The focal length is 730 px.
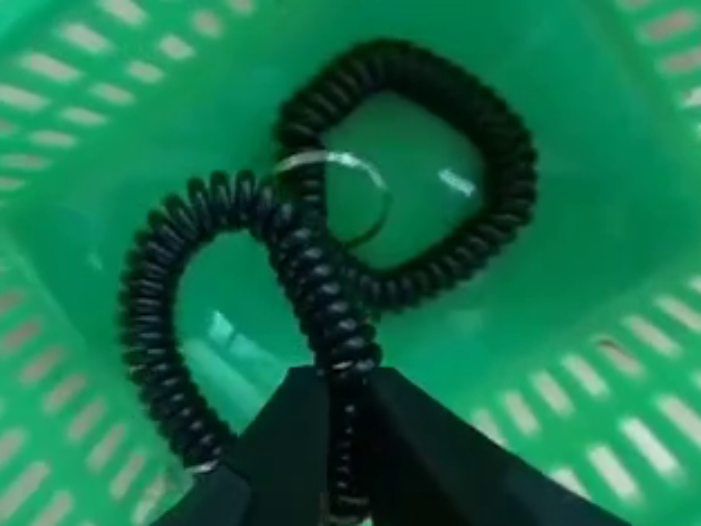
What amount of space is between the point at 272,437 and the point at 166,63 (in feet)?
0.261

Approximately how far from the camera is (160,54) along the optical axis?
0.410 ft

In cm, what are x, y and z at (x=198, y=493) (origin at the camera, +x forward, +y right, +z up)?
(6.7, -1.4, -2.2)

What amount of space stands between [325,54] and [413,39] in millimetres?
17

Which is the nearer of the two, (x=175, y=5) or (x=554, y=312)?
(x=175, y=5)

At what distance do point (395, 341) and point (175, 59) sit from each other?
71 millimetres

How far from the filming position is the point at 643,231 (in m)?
0.150

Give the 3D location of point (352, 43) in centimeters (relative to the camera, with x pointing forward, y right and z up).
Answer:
(14.1, 0.0, 4.2)

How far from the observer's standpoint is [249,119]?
144mm

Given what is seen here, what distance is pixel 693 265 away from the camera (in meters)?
0.149

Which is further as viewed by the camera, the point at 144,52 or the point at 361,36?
the point at 361,36

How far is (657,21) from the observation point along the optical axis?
5.26 inches

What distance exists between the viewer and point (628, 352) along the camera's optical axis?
14.2 centimetres

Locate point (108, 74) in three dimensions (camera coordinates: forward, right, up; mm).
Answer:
(119, -40, 31)

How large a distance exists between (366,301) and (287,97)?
0.042 metres

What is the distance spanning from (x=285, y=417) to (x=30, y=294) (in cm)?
8.4

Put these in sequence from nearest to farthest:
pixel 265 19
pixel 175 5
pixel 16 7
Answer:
pixel 16 7 < pixel 175 5 < pixel 265 19

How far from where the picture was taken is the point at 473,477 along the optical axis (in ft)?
0.234

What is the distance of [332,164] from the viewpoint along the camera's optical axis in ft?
0.468

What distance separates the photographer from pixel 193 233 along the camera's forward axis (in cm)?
12.6

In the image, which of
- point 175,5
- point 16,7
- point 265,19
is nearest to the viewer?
point 16,7

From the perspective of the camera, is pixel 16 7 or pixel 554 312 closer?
pixel 16 7

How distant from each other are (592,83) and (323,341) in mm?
76
